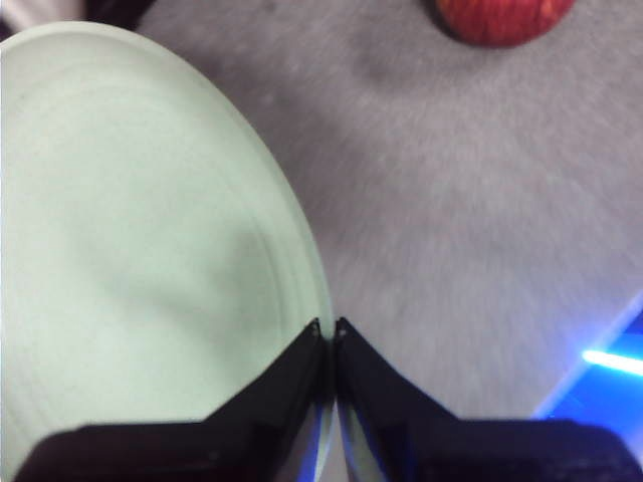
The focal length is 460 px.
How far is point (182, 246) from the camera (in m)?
0.162
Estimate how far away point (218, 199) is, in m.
0.152
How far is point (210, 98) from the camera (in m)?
0.136
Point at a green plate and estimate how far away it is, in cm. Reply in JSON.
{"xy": [162, 268], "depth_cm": 16.7}
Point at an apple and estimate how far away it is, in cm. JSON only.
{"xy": [483, 22], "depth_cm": 22.2}
